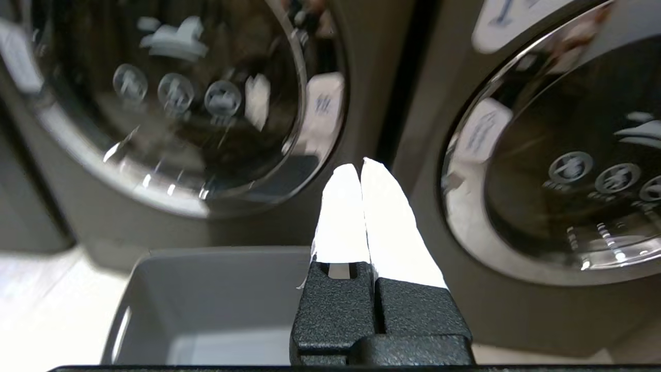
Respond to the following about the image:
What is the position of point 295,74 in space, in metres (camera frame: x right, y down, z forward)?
(-0.054, -0.167, 0.502)

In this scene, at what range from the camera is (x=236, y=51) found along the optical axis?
0.494 meters

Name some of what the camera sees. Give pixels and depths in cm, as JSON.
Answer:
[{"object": "basket", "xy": [217, 305], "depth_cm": 72.7}]

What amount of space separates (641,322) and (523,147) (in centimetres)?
61.0

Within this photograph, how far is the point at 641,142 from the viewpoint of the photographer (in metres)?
0.490

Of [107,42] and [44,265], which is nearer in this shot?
[107,42]

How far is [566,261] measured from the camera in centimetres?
62.8

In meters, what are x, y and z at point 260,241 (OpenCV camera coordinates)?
(-0.158, 0.122, 0.745)

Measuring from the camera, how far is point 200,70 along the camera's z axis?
1.684 feet

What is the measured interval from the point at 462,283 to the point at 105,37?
78.8cm

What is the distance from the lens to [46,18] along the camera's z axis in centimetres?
47.7

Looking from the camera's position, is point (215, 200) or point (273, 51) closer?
point (273, 51)

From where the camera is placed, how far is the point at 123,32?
48.7 cm

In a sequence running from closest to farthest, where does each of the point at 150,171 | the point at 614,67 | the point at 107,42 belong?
the point at 614,67
the point at 107,42
the point at 150,171

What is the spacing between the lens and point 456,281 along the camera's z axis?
0.724 m

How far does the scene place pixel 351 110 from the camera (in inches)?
21.08

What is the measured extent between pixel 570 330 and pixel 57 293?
126.0 centimetres
